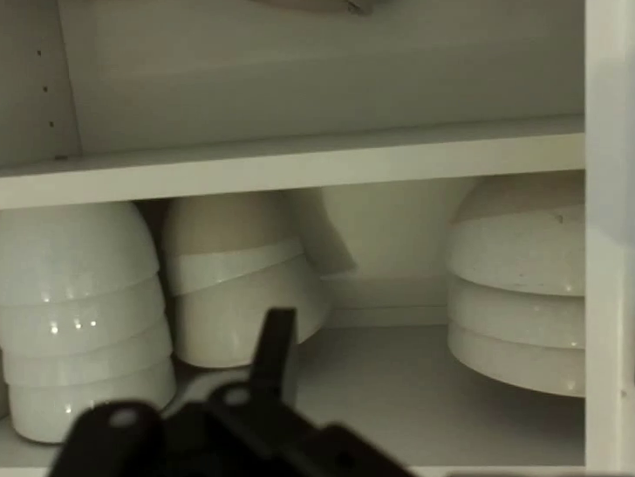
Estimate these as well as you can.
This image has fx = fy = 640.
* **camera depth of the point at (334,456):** 0.09 meters
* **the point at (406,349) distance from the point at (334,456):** 0.50 meters
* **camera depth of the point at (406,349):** 0.58 meters
